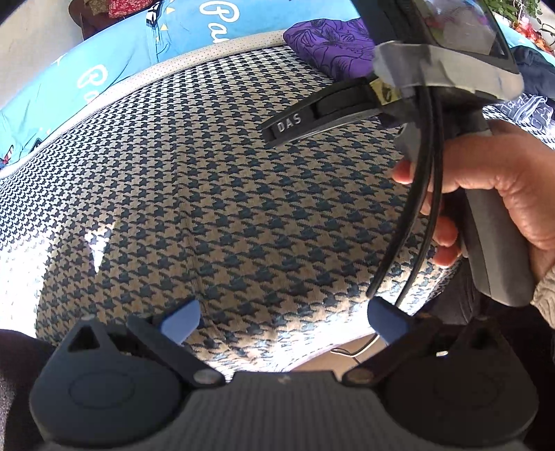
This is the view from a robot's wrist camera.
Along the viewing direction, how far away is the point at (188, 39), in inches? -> ~15.9 inches.
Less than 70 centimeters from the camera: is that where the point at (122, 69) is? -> Yes.
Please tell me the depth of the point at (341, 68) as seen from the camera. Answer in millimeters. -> ~313 millimeters.
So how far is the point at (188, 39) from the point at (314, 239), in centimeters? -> ~52.1 centimeters.
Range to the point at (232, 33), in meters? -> ~0.427 meters.
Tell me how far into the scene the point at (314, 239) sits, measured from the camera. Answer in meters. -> ~0.232 meters.
